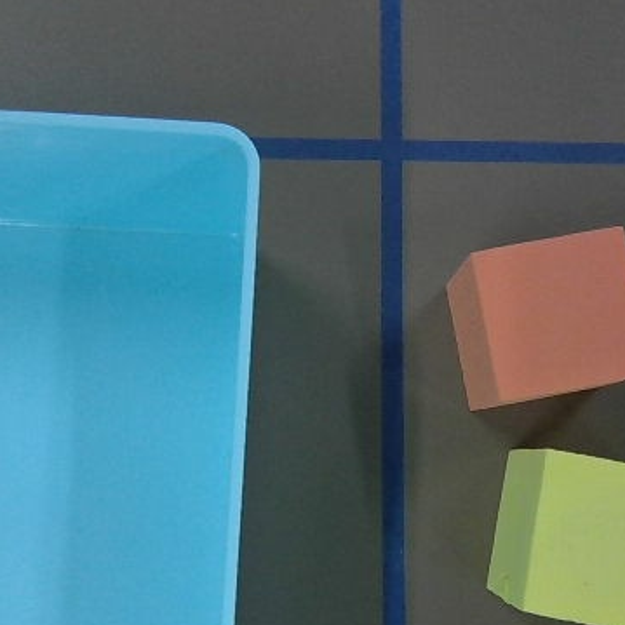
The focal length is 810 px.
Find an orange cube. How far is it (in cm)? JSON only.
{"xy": [549, 315], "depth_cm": 31.9}
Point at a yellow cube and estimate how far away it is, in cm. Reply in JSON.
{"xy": [592, 538], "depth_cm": 31.4}
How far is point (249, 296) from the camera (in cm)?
27.5
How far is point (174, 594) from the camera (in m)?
0.359
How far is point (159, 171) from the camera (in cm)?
30.7
